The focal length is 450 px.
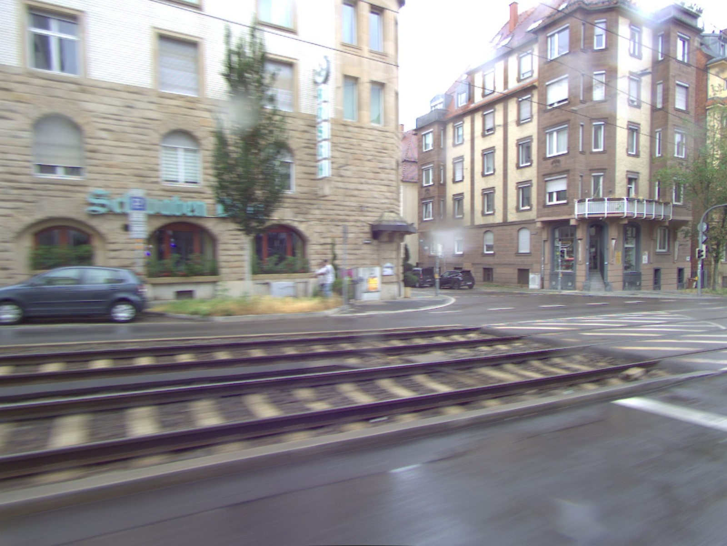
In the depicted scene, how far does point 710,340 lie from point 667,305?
9.87m

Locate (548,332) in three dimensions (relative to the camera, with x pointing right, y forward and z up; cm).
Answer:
(416, 1009, -130)

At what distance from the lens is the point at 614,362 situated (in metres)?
7.35

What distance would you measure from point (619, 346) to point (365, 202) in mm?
13770

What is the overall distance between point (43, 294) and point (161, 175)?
6.92 metres

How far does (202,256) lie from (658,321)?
1555 centimetres

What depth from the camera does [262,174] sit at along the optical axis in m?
14.0

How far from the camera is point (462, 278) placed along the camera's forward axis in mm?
36499

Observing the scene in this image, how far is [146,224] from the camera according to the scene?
16214mm

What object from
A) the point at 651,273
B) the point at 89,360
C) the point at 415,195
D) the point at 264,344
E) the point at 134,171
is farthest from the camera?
the point at 415,195

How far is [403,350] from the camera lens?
871 cm

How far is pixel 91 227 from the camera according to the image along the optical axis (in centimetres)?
1566

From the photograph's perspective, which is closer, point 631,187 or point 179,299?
point 179,299

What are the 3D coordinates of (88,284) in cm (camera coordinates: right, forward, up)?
(-711, 1156, -28)

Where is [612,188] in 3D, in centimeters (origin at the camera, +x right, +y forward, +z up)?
(1690, 3037, 549)

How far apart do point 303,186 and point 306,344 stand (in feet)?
37.0

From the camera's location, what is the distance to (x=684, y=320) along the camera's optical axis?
12965 millimetres

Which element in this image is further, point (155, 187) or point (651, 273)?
point (651, 273)

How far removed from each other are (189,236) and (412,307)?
1171 cm

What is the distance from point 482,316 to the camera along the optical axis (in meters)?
13.9

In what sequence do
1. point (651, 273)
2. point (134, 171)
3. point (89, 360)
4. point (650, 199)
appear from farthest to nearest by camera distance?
point (651, 273)
point (650, 199)
point (134, 171)
point (89, 360)

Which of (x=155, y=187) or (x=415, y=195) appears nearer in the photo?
(x=155, y=187)

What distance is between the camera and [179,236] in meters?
21.6
